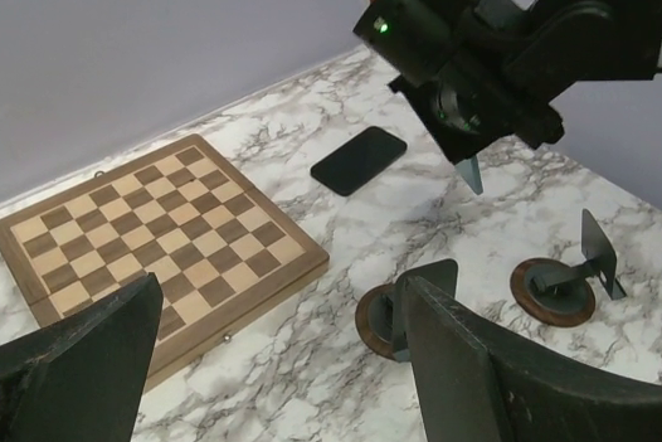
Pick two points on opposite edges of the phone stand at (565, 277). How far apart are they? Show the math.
True size ≈ 11.3 cm
Edges: (522, 307), (612, 247)
Size in pixels = √((612 - 522)² + (307 - 247)²) = 108 px
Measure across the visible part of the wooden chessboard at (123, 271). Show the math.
True size ≈ 28.6 cm
Edges: (42, 325), (253, 186)
Size in pixels = √((253 - 42)² + (325 - 186)²) = 253 px
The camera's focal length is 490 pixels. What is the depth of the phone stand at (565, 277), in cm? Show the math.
Depth = focal length × true size / size in pixels = 490 × 11.3 / 108 = 51.3 cm
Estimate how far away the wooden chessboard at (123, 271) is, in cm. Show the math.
Depth = focal length × true size / size in pixels = 490 × 28.6 / 253 = 55.4 cm
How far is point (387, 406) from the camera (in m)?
0.474
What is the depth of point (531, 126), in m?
0.312
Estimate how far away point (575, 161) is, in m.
0.757
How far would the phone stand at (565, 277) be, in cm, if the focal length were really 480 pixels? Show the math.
Depth = focal length × true size / size in pixels = 480 × 11.3 / 108 = 50.2 cm
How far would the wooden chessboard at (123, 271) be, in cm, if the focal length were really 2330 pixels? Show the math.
Depth = focal length × true size / size in pixels = 2330 × 28.6 / 253 = 263.4 cm
